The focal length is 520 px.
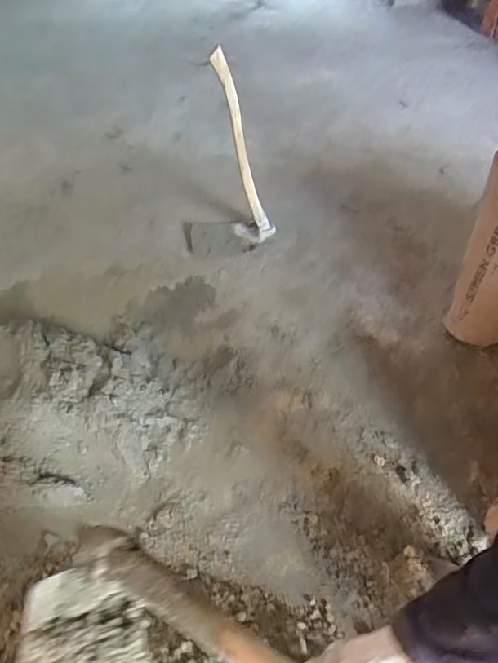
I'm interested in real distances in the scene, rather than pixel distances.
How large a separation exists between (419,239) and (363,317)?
0.469 m

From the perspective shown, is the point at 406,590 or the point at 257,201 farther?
the point at 257,201

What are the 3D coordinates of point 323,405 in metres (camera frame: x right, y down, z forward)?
(0.183, 0.182, 1.277)

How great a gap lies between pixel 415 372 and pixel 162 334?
0.688 metres

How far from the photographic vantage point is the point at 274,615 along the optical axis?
0.919 meters

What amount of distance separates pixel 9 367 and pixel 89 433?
0.908ft

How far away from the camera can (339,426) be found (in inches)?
48.80

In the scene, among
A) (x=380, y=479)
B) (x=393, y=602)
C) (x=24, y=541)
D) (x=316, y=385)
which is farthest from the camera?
(x=316, y=385)

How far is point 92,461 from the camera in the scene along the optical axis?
114.3 cm

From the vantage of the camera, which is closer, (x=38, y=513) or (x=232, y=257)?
(x=38, y=513)

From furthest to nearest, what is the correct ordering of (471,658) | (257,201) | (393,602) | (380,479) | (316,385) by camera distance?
1. (257,201)
2. (316,385)
3. (380,479)
4. (393,602)
5. (471,658)

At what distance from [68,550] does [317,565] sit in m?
0.486

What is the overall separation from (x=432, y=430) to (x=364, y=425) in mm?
159

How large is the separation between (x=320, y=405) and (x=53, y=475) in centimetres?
62.4

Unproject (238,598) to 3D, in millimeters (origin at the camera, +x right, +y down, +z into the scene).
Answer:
(-18, 485, 947)

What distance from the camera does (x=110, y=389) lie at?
3.955 ft

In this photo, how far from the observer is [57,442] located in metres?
1.151

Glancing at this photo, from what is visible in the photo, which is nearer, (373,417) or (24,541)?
(24,541)

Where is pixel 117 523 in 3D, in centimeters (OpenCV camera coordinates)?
(-26.9, 39.2, 106.8)

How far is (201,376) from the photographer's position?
134.4 cm

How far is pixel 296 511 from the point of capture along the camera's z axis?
1.078m

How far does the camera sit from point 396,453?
1.189 meters

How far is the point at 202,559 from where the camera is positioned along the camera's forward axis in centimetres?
101.1
